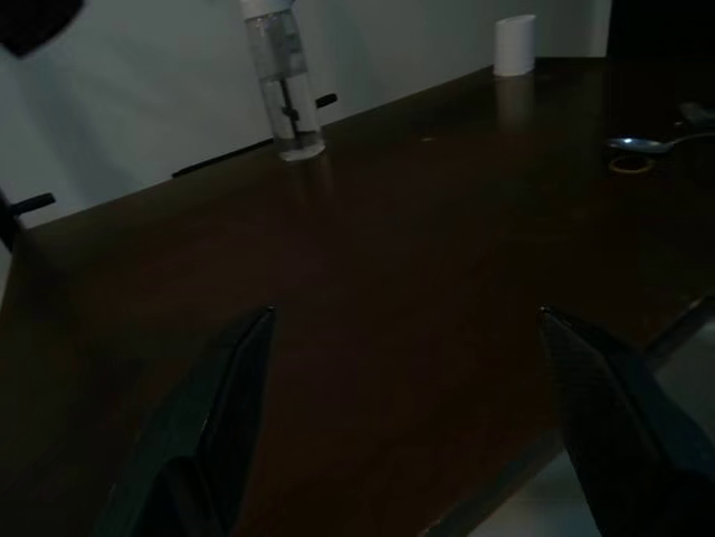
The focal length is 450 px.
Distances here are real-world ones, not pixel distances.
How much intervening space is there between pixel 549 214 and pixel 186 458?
0.344 meters

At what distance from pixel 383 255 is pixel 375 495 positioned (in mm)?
197

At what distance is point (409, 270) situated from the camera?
0.329 meters

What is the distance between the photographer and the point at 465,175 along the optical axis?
0.459 metres

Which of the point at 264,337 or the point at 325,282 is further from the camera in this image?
the point at 325,282

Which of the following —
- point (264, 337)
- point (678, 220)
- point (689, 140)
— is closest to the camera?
point (264, 337)

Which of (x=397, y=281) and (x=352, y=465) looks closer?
(x=352, y=465)

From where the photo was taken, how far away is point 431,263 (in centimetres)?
33.0

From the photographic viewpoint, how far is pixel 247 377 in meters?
0.086

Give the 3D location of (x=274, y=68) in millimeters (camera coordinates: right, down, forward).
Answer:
(-115, -255, 597)

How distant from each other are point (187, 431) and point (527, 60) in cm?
92.6

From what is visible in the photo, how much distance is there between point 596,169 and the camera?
40.3cm

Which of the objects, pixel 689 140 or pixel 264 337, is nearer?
pixel 264 337

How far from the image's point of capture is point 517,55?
0.837 m

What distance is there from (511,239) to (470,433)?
0.565 ft

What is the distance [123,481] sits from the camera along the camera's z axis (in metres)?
0.059

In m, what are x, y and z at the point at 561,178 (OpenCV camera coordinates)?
(0.178, -0.074, 0.402)

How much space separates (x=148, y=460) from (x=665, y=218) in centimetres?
35.6

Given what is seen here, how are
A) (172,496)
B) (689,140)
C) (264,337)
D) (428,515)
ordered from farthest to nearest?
(689,140)
(428,515)
(264,337)
(172,496)

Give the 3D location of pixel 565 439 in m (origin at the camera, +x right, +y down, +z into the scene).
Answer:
(0.043, 0.037, 0.095)

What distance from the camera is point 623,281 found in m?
0.270

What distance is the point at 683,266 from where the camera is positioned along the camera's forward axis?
270 mm

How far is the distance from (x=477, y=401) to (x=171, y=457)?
180mm
